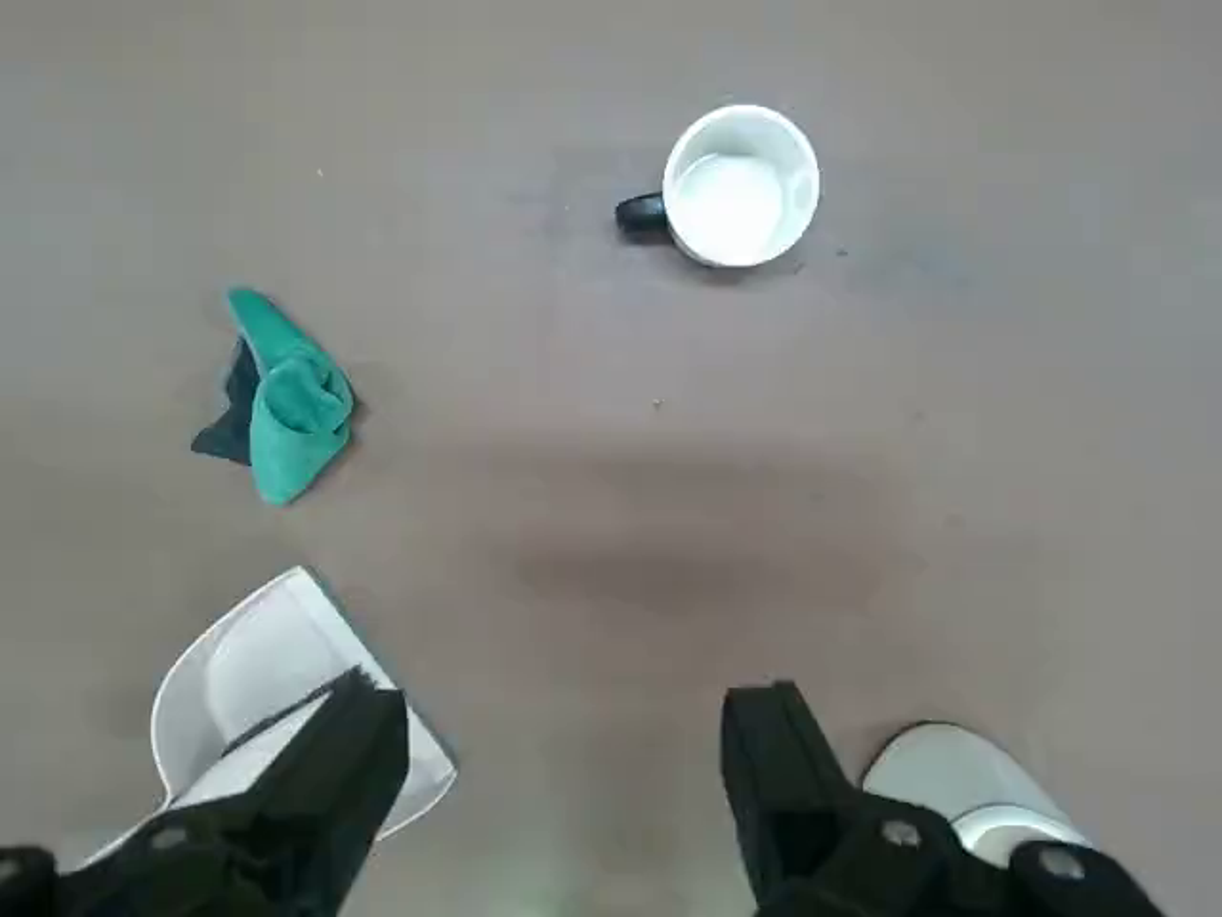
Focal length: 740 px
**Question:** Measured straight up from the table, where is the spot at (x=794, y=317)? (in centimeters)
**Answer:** 0.0

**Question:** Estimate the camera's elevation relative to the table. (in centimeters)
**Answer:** 56.0

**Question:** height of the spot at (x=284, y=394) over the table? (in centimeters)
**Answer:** 3.7

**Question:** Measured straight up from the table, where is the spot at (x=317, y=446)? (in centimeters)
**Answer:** 3.4

